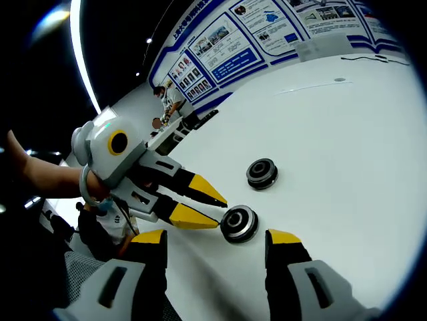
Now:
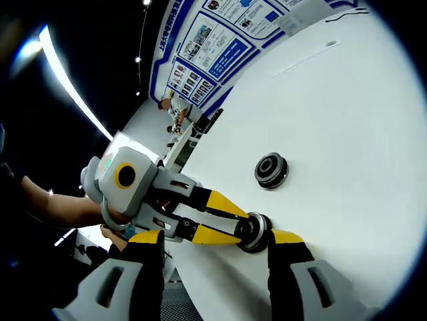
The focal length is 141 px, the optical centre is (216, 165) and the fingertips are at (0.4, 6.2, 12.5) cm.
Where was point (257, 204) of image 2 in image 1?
[244, 201]
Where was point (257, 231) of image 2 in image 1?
[245, 224]
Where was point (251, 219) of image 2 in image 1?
[240, 211]
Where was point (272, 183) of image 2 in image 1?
[262, 184]
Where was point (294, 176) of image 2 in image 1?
[283, 183]
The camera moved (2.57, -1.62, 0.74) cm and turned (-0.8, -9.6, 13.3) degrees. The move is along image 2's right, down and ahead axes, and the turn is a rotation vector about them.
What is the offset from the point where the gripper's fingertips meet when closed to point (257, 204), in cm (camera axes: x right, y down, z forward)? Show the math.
Match in image 1: (244, 201)
Lens distortion: small
Corrected for the turn = (244, 201) rotated by (0.8, 9.6, -13.3) degrees = (277, 190)
Disparity in x = 277 − 257 = 20 px
Pixels from centre = 277 − 216 = 61 px
Depth = (focal length × move right − pixels from centre × move ahead) ÷ disparity = (141 × 2.57 − 61 × 0.74) ÷ 20 = (362.37 − 45.14) ÷ 20 = 317.23 ÷ 20 = 15.9 cm
Right of the camera ≈ 4.8 cm
Down from the camera ≈ 4.7 cm
Offset = (right, down, depth) − fingertips = (4.8, 4.7, 15.9) − (0.4, 6.2, 12.5) = (4.4, -1.5, 3.4) cm
Between the fingers? no
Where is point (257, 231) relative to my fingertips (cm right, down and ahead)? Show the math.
Match in image 1: (245, 224)
Lens distortion: significant, but it mostly cancels in the depth
Corrected for the turn = (245, 224) rotated by (0.8, 9.6, -13.3) degrees = (284, 214)
Disparity in x = 284 − 257 = 27 px
Pixels from centre = 284 − 216 = 68 px
Depth = (focal length × move right − pixels from centre × move ahead) ÷ disparity = (141 × 2.57 − 68 × 0.74) ÷ 27 = (362.37 − 50.32) ÷ 27 = 312.05 ÷ 27 = 11.6 cm
Right of the camera ≈ 3.8 cm
Down from the camera ≈ 6.1 cm
Offset = (right, down, depth) − fingertips = (3.8, 6.1, 11.6) − (0.4, 6.2, 12.5) = (3.4, -0.1, -0.9) cm
Between the fingers? maybe
